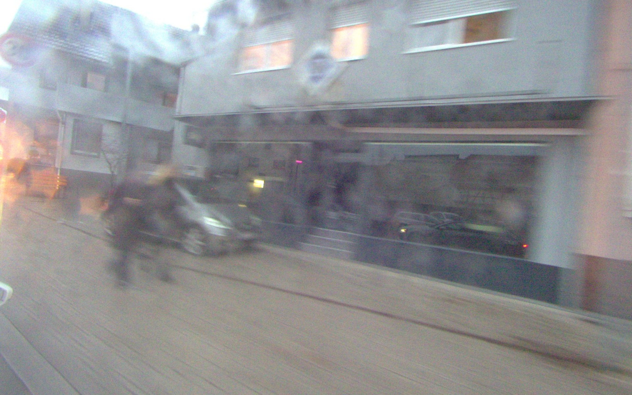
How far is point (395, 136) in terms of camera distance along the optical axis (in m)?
7.22

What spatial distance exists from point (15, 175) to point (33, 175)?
5.94 feet

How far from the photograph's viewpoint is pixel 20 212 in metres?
9.94

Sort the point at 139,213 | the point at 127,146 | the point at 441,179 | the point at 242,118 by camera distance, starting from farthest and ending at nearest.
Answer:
1. the point at 127,146
2. the point at 441,179
3. the point at 242,118
4. the point at 139,213

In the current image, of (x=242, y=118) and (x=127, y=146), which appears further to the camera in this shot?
(x=127, y=146)

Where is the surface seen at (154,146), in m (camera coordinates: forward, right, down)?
(21.60, -10.83, -3.81)

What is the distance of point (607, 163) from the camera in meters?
5.51

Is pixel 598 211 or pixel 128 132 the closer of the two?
pixel 598 211

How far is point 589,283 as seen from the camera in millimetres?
5534

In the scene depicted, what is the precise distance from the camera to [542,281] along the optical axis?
5801 mm

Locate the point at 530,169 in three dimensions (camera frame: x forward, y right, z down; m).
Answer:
(10.18, 6.69, -1.13)

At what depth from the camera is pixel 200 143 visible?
32.4ft

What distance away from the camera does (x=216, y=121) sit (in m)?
9.26

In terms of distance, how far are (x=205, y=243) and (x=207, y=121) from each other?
4.31 m

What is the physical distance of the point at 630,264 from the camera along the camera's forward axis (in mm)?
3236

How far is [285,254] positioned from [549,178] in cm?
549

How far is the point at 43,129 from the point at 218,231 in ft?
50.7

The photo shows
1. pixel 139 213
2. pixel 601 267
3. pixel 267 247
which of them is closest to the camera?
pixel 139 213

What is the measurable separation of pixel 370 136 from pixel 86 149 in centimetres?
1479

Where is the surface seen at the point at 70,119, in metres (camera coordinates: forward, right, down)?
(15.03, -11.40, -3.88)

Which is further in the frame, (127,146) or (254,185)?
(127,146)

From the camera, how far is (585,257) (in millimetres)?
5582

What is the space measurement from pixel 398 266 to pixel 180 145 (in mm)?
11730
